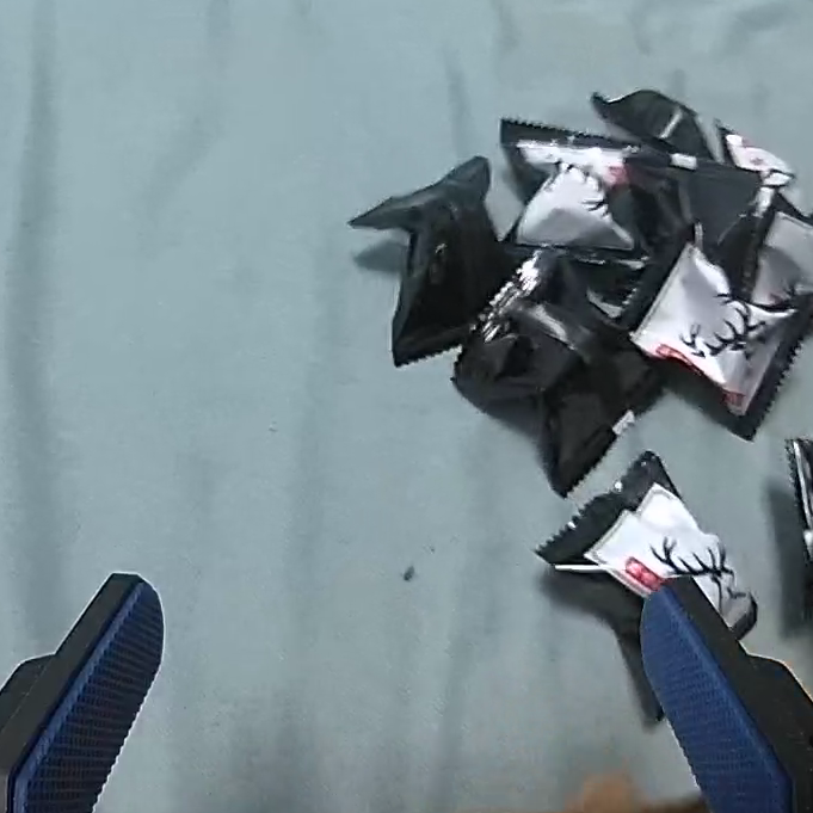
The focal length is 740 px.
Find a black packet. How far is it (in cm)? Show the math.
Pixel: (455, 257)
Endpoints: (417, 189), (464, 335)
Size in pixels = sqrt((464 - 417)^2 + (335 - 189)^2) = 153 px
True size: about 5.2 cm
Depth = focal length * true size / size in pixels = 740 * 5.2 / 153 = 25.2 cm
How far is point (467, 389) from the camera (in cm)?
24.1
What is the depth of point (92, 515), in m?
0.207
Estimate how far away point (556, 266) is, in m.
0.246
